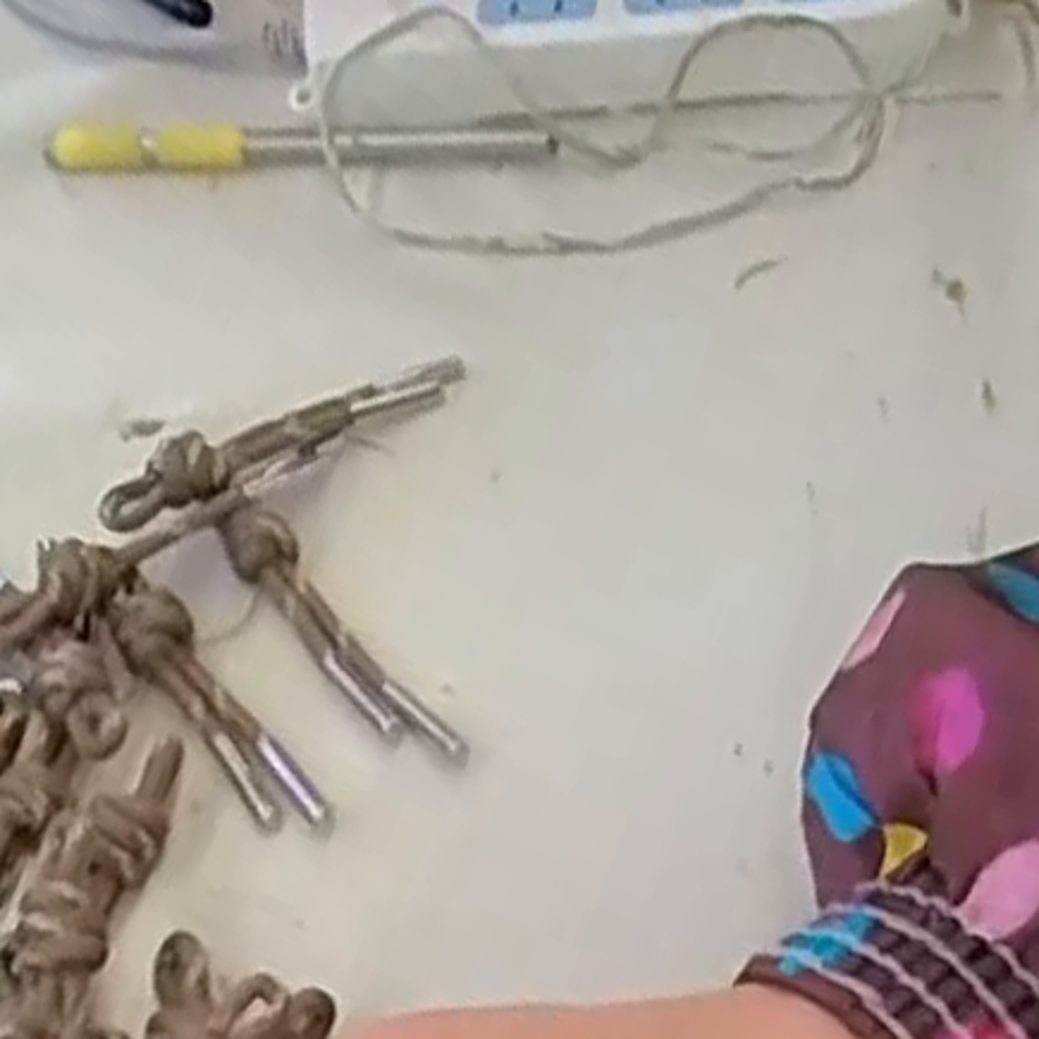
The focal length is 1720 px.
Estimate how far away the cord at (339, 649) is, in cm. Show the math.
Endpoints: (241, 507), (453, 765)
True size ≈ 7.3 cm
Size in pixels = √((453 - 241)² + (765 - 507)²) = 334 px
Distance from the camera = focal length × true size / size in pixels = 1720 × 7.3 / 334 = 37.6 cm
